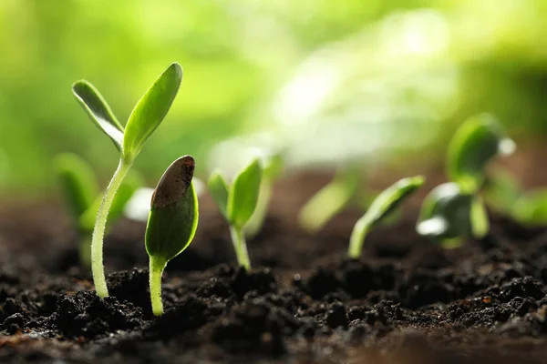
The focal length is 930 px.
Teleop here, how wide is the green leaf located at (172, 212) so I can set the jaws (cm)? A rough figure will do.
Approx. 1 cm
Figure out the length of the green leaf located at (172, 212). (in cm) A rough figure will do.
Approx. 2 cm
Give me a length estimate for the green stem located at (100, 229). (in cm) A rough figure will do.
Approx. 3 cm
